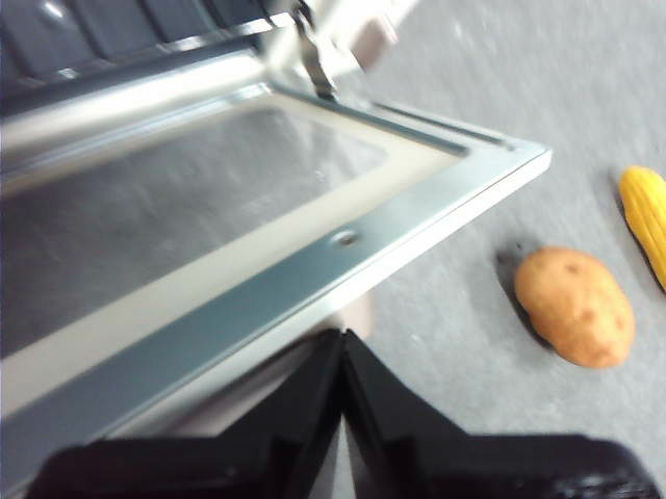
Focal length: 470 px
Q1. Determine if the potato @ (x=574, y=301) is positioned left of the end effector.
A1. No.

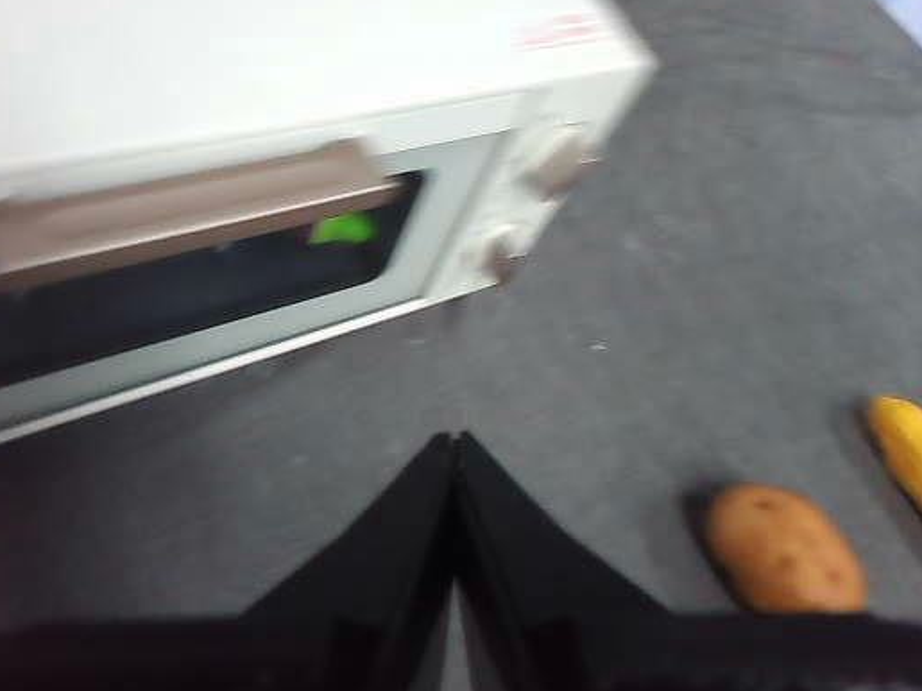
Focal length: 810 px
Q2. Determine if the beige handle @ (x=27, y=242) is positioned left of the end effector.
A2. Yes.

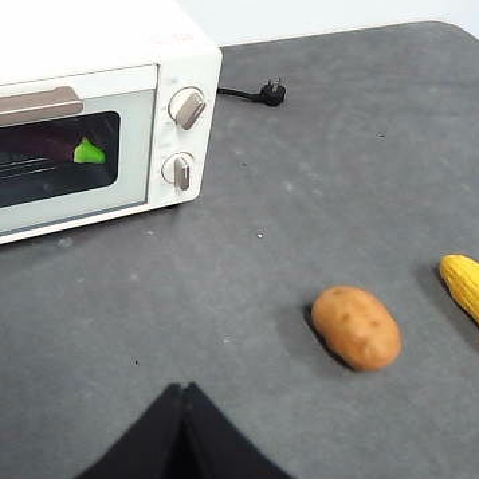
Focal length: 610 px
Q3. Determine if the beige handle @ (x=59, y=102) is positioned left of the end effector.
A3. Yes.

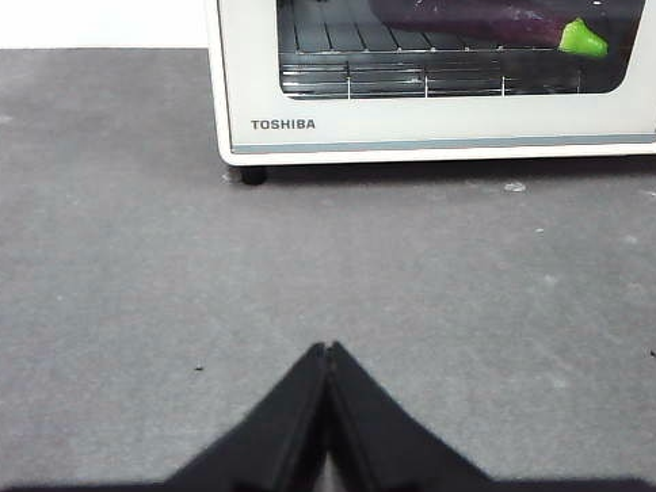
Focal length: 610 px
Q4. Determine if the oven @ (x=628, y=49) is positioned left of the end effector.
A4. No.

